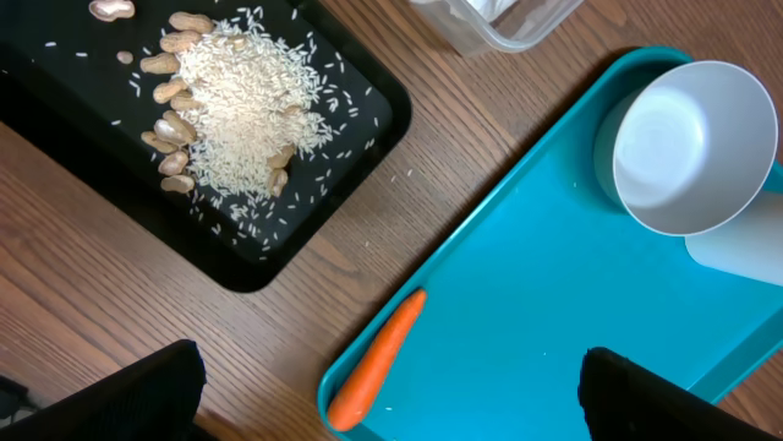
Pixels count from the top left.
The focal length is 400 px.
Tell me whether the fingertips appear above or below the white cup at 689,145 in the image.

Below

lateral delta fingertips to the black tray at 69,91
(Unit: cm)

Left: 22.7 centimeters

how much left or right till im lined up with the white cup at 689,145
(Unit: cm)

Right: 23.8 centimeters

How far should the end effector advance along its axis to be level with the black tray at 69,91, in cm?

21.7 centimeters

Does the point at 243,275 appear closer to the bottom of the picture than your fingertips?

No

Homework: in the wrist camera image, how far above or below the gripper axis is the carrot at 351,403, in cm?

Down: 20.2 centimeters

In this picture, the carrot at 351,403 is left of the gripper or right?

Left

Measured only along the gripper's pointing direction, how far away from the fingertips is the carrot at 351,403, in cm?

15.2 centimeters

